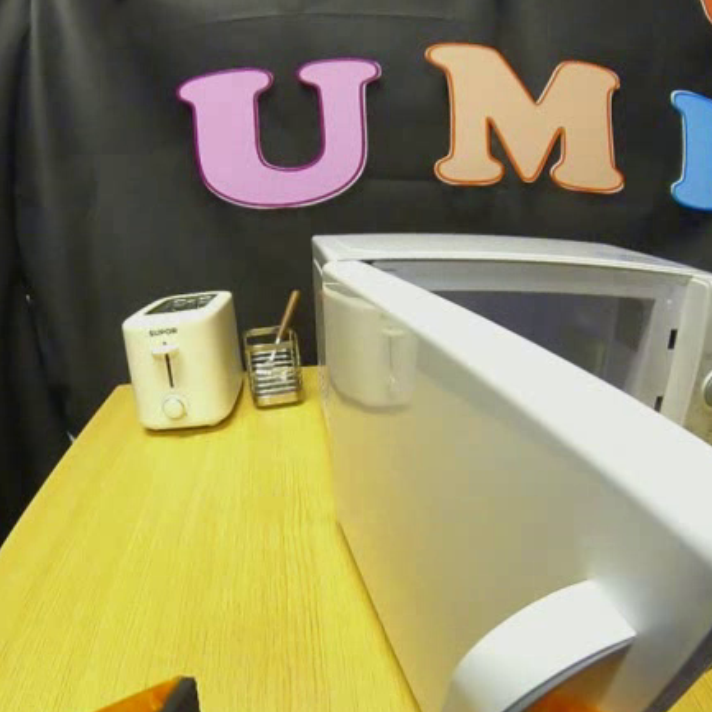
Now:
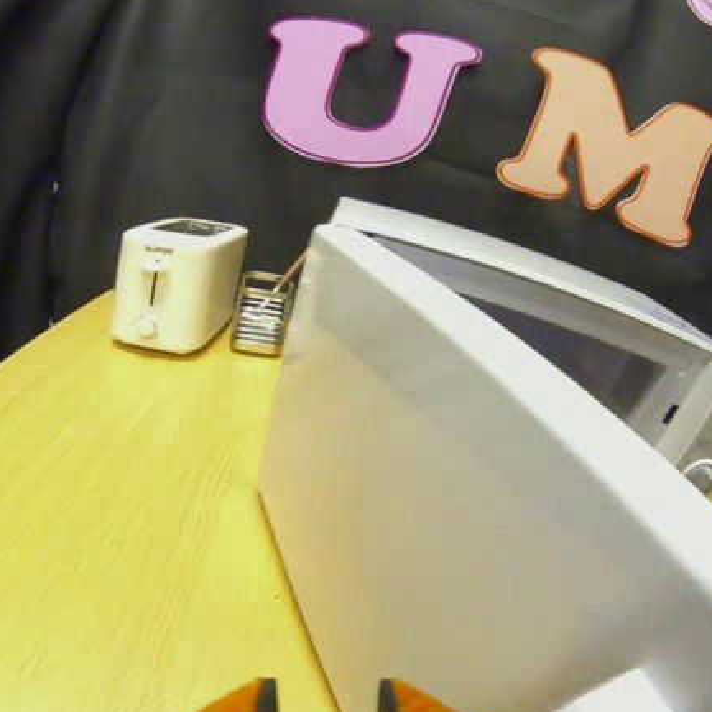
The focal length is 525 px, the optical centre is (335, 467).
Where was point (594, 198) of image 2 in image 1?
[528, 171]
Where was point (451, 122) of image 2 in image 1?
[377, 139]
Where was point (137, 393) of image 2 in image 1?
[189, 471]
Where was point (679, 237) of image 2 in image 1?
[614, 183]
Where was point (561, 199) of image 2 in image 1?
[501, 181]
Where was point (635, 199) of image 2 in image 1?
[563, 161]
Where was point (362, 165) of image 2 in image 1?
[313, 201]
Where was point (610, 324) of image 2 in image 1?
[590, 278]
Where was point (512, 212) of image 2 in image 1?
[464, 206]
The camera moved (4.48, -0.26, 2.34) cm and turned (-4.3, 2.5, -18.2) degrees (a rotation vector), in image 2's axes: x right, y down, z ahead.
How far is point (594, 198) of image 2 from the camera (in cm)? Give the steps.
Match in image 1: (528, 171)
Lens distortion: too large to triangulate
Estimated depth ≈ 62.9 cm
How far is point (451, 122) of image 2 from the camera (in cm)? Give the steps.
Match in image 1: (377, 139)
Lens distortion: too large to triangulate
Estimated depth ≈ 58.6 cm
